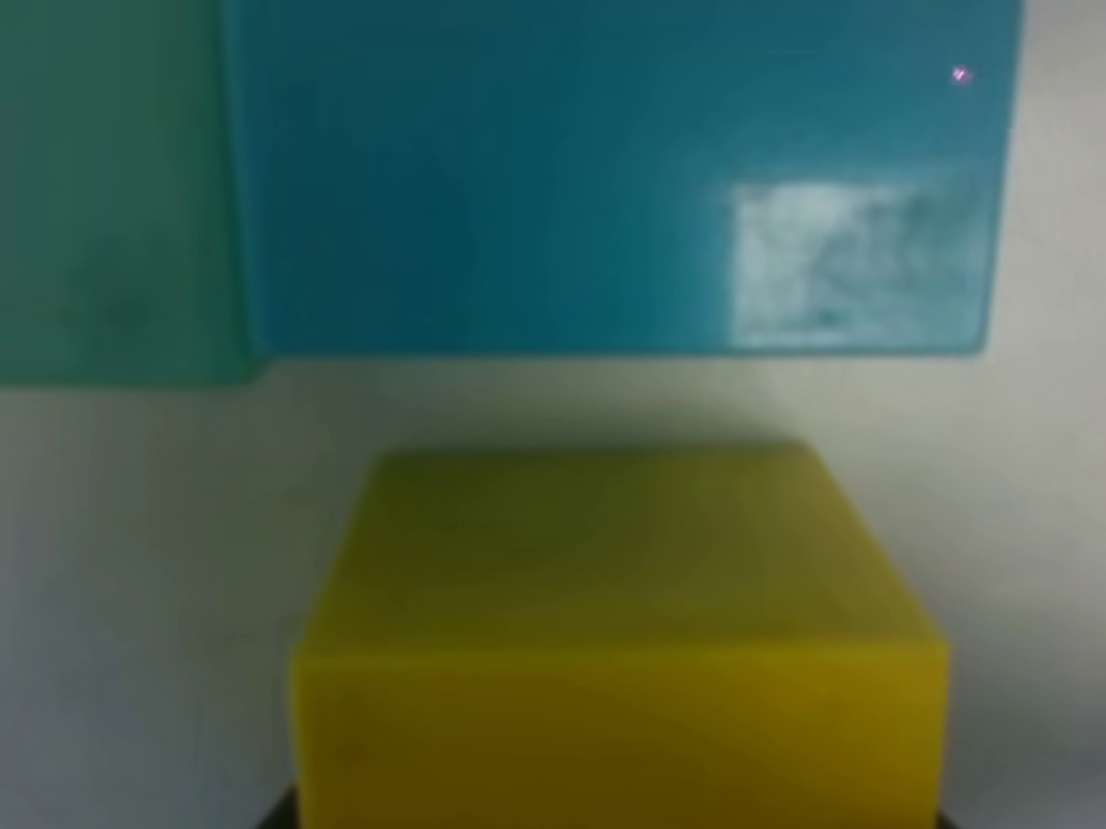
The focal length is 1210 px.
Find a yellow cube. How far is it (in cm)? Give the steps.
Position in the image: (613, 693)
Edges: (294, 703), (946, 703)
Size in pixels = 946 - 294 = 652 px
True size: about 4.1 cm
Distance from the camera = focal length * true size / size in pixels = 1210 * 4.1 / 652 = 7.6 cm
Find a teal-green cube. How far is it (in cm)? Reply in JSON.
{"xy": [83, 191], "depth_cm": 6.3}
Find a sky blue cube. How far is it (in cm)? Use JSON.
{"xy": [613, 169], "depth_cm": 6.2}
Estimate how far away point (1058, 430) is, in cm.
11.2
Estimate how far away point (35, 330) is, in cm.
6.5
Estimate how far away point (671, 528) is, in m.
0.092
